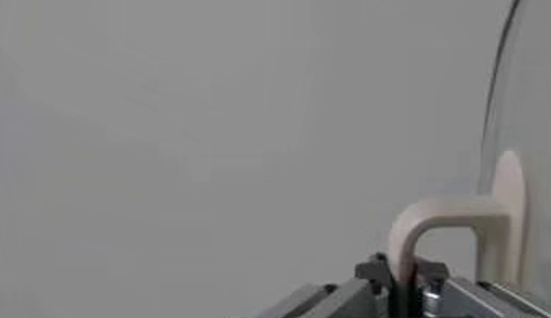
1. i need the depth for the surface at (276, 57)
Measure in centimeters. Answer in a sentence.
Relative to the camera, the surface at (276, 57) sits at a depth of 66.6cm.
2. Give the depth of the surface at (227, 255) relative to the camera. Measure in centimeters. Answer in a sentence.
As far as I can tell, the surface at (227, 255) is 76.4cm from the camera.
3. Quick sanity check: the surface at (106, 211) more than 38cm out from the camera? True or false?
true
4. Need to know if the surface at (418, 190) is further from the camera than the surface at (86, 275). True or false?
false
